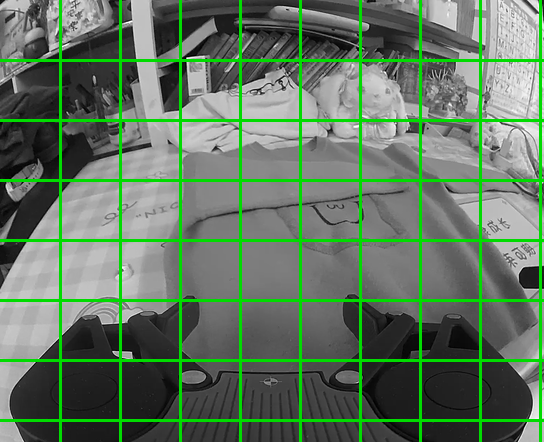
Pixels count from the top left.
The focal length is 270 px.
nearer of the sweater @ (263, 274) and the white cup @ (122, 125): the sweater
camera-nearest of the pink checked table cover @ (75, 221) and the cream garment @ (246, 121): the pink checked table cover
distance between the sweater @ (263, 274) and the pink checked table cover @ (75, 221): 302 mm
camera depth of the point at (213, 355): 166 mm
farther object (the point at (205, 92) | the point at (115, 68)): the point at (115, 68)
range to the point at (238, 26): 482 mm
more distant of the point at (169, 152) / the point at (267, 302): the point at (169, 152)
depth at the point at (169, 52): 454 mm
